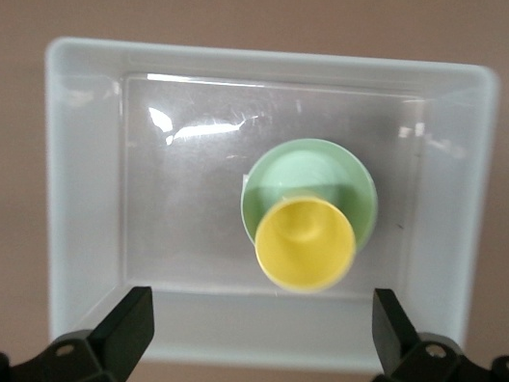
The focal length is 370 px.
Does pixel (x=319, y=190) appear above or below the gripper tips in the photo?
Above.
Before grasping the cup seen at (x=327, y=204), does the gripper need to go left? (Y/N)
N
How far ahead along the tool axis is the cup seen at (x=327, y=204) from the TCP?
0.124 meters forward.
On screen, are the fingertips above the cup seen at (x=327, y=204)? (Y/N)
N.
